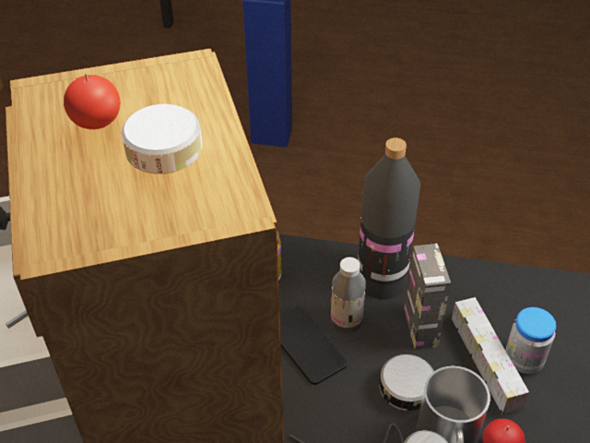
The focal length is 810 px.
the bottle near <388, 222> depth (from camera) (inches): 49.8
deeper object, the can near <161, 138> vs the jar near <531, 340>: jar
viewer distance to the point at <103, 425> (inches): 38.6
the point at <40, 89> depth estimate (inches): 38.8
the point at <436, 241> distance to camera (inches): 103.7
